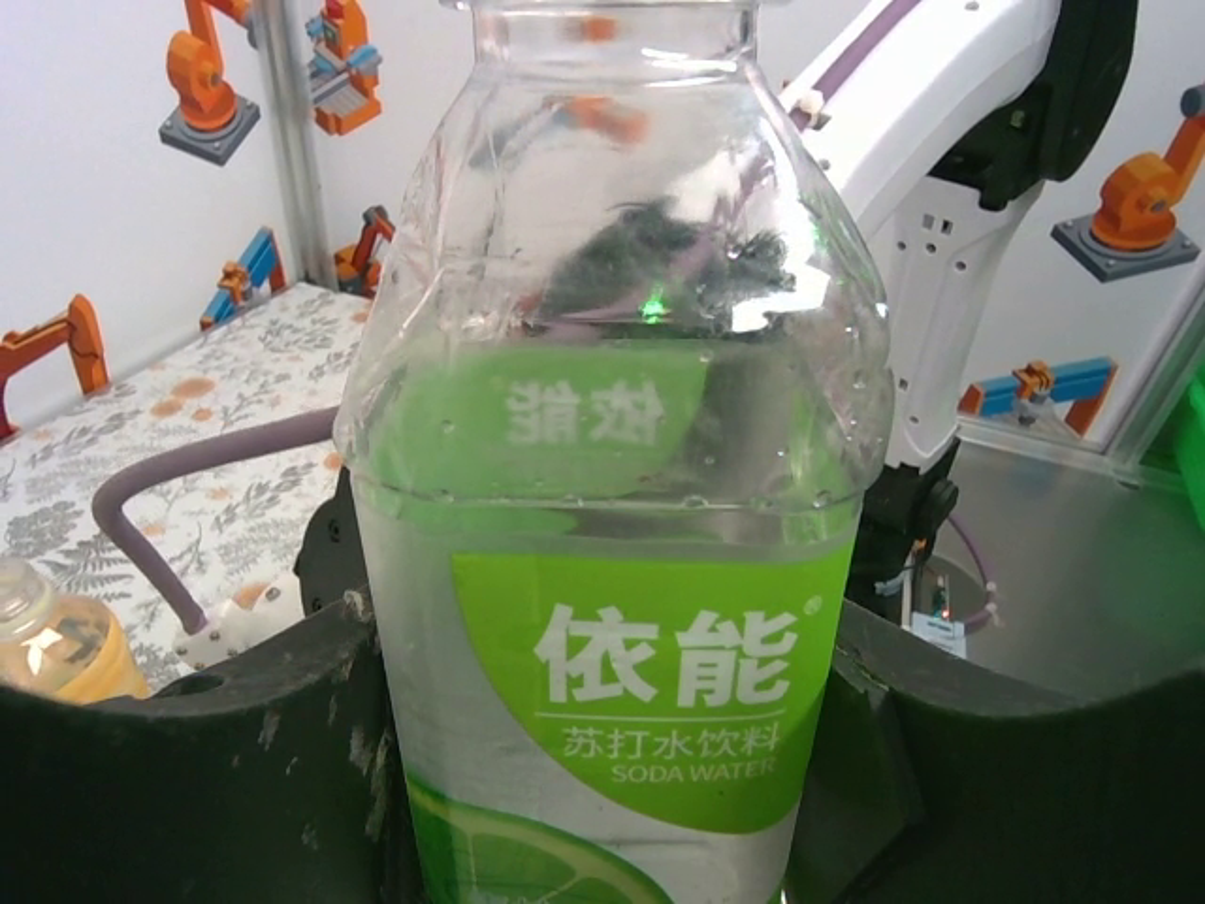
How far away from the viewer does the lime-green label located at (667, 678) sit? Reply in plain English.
Looking through the camera, the lime-green label located at (667, 678) is about 7.5 cm away.
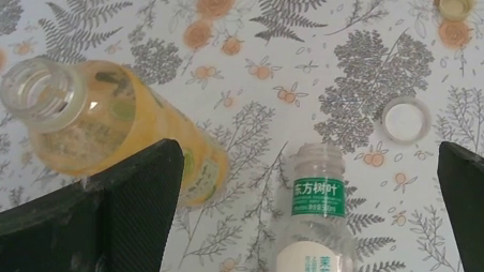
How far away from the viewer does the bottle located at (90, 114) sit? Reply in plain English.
Looking through the camera, the bottle located at (90, 114) is about 19.6 cm away.
